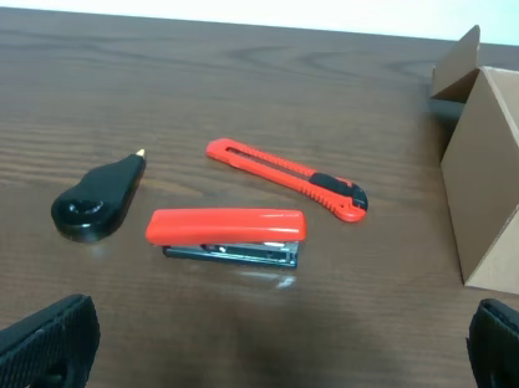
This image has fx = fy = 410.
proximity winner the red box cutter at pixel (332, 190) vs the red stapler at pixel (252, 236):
The red stapler.
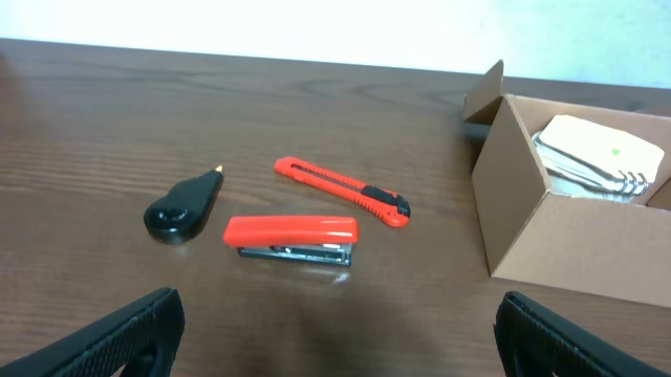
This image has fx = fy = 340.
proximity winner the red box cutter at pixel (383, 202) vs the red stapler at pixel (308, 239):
The red stapler.
